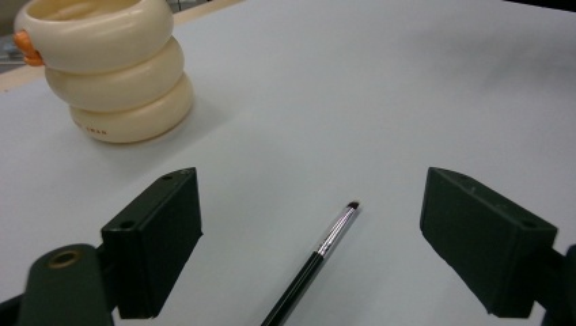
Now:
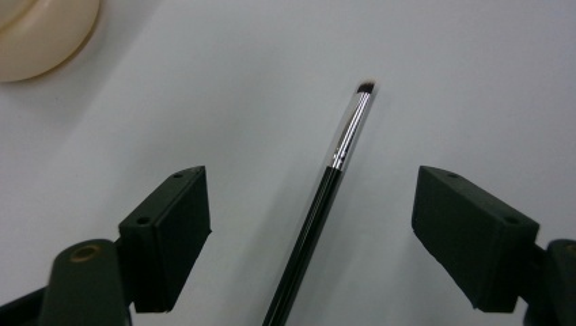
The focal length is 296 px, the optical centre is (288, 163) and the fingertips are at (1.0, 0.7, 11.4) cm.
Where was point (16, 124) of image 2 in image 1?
[93, 169]
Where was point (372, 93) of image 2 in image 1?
[357, 209]
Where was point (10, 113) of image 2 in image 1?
[93, 161]
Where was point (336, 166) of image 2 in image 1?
[321, 252]
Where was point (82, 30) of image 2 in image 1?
[169, 123]
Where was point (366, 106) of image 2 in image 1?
[350, 217]
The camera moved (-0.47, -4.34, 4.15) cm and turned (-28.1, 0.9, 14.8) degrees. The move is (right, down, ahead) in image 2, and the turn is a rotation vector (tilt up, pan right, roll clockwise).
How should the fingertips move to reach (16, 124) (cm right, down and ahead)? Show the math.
Same point in image 1: (93, 169)
Lens distortion: small
Corrected for the turn = (93, 169) rotated by (28.1, -0.9, -14.8) degrees = (61, 72)
Disparity in y = 72 − 124 = -52 px
Pixels from centre = 72 − 163 = -91 px
Depth = (focal length × move down − pixels from centre × move ahead) / disparity = (296 × (-4.34) − (-91) × 4.15) / (-52) = (-1284.64 − (-377.65)) / (-52) = -906.99 / (-52) = 17.4 cm
Right of the camera = (x − centre x) × depth / focal length = (16 − 288) × 17.4 / 296 = -16.0 cm
Down from the camera = (y − centre y) × depth / focal length = (124 − 163) × 17.4 / 296 = -2.3 cm
Offset = (right, down, depth) − fingertips = (-16.0, -2.3, 17.4) − (1.0, 0.7, 11.4) = (-17.0, -3.0, 6.0) cm
Between the fingers? no
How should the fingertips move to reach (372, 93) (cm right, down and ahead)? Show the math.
Same point in image 1: (357, 209)
Lens distortion: small
Corrected for the turn = (357, 209) rotated by (28.1, -0.9, -14.8) degrees = (346, 41)
Disparity in y = 41 − 93 = -52 px
Pixels from centre = 41 − 163 = -122 px
Depth = (focal length × move down − pixels from centre × move ahead) / disparity = (296 × (-4.34) − (-122) × 4.15) / (-52) = (-1284.64 − (-506.3)) / (-52) = -778.34 / (-52) = 15.0 cm
Right of the camera = (x − centre x) × depth / focal length = (372 − 288) × 15.0 / 296 = 4.3 cm
Down from the camera = (y − centre y) × depth / focal length = (93 − 163) × 15.0 / 296 = -3.5 cm
Offset = (right, down, depth) − fingertips = (4.3, -3.5, 15.0) − (1.0, 0.7, 11.4) = (3.3, -4.2, 3.6) cm
Between the fingers? no
